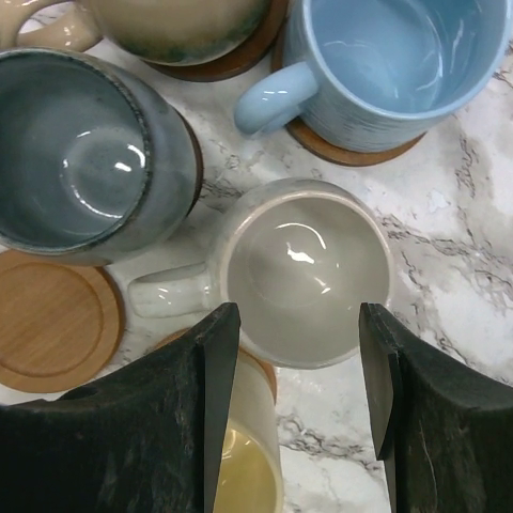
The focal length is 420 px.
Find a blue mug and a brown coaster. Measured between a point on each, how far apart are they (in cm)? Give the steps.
Blue mug: at (376, 70), depth ~ 25.8 cm
Brown coaster: at (49, 320), depth ~ 24.8 cm
Difference in the image plane ~ 24.9 cm
Depth difference = 25.8 - 24.8 = 1.0 cm
Straight-line distance = sqrt(difference in the image plane**2 + depth difference**2) = sqrt(24.9**2 + 1.0**2) = 24.9 cm
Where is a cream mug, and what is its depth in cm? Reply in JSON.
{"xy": [170, 32], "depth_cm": 17.9}
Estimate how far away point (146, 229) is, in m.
0.184
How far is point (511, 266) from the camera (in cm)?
29.7
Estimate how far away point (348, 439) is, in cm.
29.1
